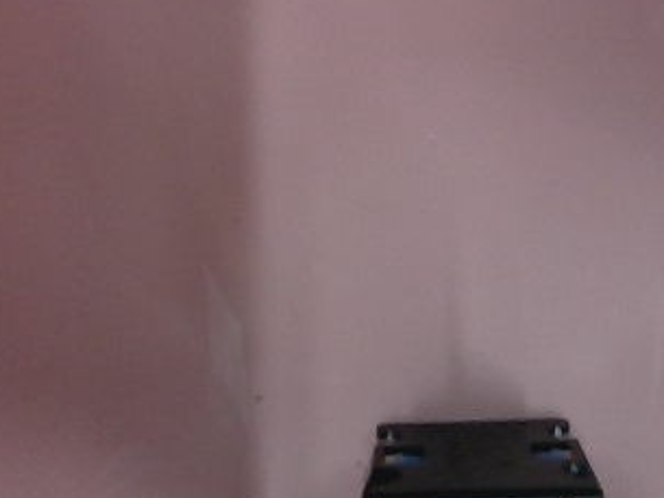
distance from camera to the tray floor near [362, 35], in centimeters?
15.5
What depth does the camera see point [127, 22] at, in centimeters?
15.6
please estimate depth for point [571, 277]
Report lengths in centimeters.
16.1
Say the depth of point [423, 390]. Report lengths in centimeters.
16.7
